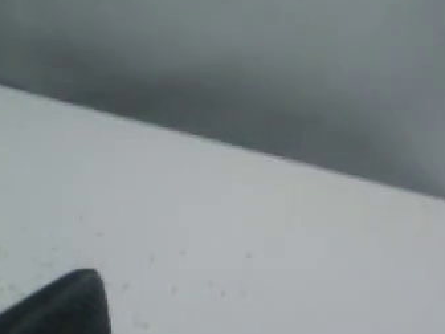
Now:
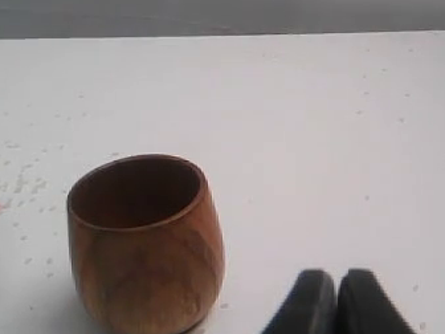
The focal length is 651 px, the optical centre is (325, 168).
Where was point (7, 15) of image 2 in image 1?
[197, 105]
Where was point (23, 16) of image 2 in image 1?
[213, 111]
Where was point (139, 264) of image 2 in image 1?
out of view
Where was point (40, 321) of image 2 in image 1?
out of view
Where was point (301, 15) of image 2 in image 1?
out of view
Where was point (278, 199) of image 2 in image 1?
out of view
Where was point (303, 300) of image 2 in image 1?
on the gripper
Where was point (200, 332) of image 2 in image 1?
out of view
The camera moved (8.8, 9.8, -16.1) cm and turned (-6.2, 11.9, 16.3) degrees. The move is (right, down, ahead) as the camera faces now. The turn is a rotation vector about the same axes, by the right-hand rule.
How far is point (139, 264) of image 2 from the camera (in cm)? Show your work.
Same point in image 1: out of view, so can't triangulate
Depth by eye ~ 31.1 cm
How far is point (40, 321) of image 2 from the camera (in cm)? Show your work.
Same point in image 1: out of view, so can't triangulate
Depth by eye ~ 35.7 cm
